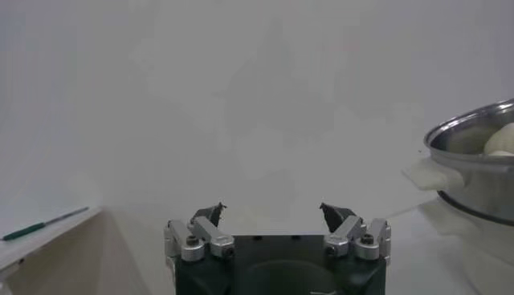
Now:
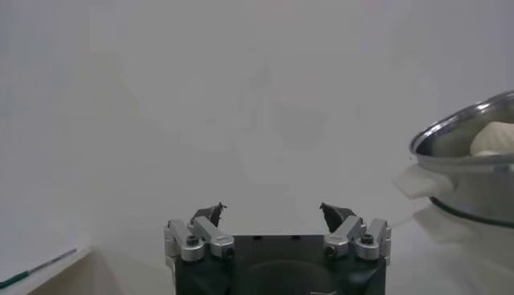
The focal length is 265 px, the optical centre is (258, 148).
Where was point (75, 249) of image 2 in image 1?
[88, 207]
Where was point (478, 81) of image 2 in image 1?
[503, 79]
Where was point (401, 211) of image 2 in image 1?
[405, 201]
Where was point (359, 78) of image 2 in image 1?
[380, 65]
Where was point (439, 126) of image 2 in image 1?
[457, 121]
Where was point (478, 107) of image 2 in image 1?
[499, 107]
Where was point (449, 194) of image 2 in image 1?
[459, 189]
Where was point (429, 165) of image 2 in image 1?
[442, 159]
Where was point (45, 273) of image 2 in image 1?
[60, 226]
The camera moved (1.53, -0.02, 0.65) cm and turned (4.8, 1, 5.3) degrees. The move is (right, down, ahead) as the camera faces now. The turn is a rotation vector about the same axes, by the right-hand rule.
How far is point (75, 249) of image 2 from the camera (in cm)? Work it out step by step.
Match in image 1: (88, 207)
Lens distortion: small
Without the rotation = (88, 207) rotated by (-4.8, -1, -5.3) degrees = (84, 248)
Shift in x = 84 - 75 = 9 px, too small to triangulate
Depth by eye ≈ 59.9 cm
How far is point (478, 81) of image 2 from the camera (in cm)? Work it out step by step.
Match in image 1: (503, 79)
Lens distortion: small
Without the rotation = (503, 79) rotated by (-4.8, -1, -5.3) degrees = (483, 82)
Shift in x = 483 - 478 = 5 px, too small to triangulate
Depth by eye ≈ 57.2 cm
